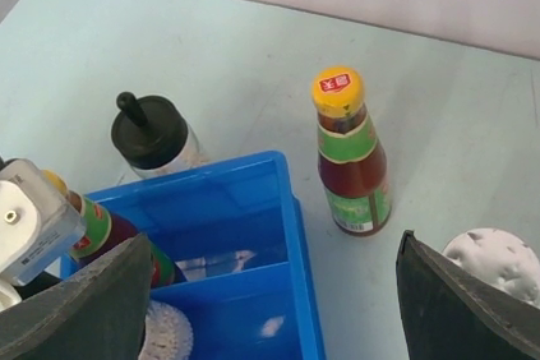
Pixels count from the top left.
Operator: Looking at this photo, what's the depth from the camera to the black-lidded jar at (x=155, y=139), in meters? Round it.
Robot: 0.46
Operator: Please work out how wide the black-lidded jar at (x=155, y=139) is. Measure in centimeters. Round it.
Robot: 6
